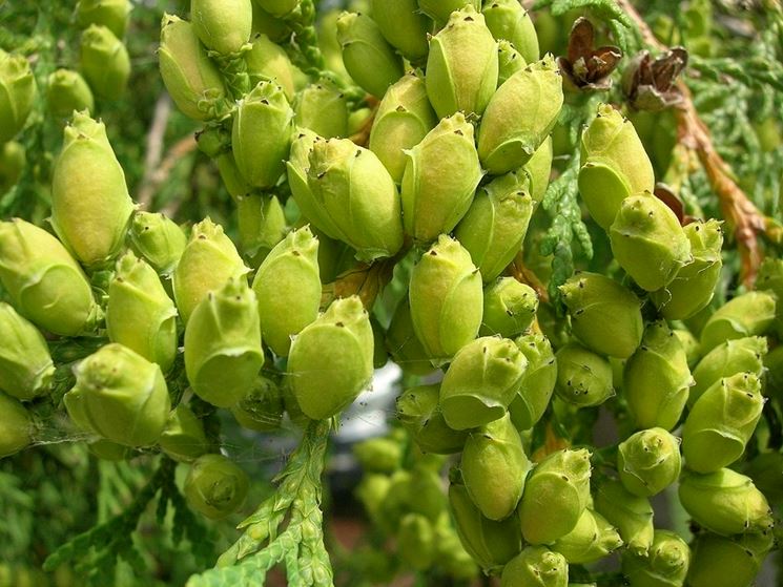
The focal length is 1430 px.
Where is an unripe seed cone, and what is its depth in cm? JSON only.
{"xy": [89, 192], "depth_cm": 11.8}
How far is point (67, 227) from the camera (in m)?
0.118
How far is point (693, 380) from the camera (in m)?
0.126
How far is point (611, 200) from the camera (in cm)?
12.2
